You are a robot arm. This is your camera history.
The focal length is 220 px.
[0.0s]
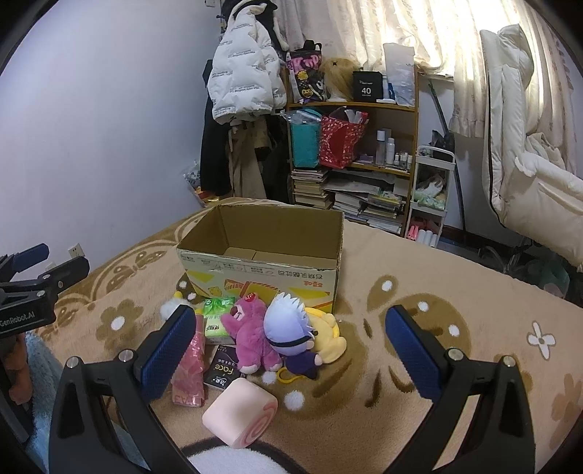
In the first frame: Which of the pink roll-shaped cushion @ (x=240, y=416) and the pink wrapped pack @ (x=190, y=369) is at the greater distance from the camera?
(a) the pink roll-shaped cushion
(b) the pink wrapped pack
b
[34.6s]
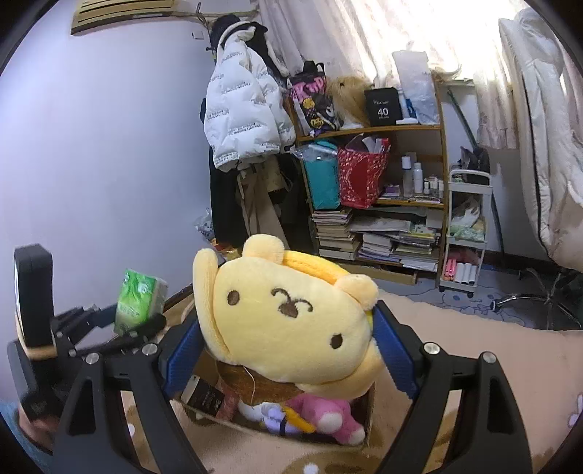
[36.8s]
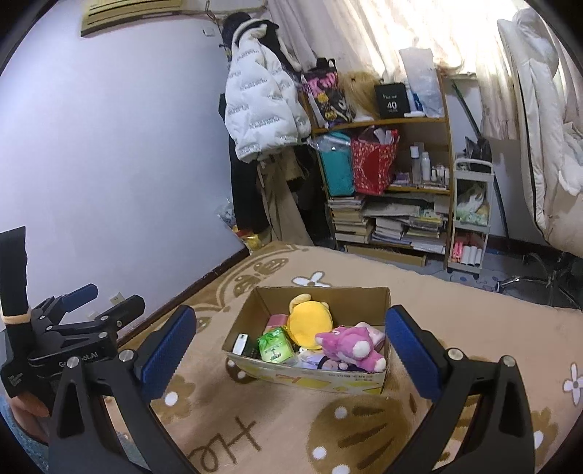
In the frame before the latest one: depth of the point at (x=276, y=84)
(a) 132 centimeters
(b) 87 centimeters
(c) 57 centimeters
b
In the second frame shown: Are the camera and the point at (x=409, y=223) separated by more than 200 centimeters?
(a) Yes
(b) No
b
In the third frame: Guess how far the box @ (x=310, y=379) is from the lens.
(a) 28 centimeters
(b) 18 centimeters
a
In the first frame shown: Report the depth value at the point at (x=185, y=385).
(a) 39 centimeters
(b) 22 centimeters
b
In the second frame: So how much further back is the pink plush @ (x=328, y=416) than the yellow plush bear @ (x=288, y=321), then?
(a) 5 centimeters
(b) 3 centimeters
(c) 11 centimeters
a
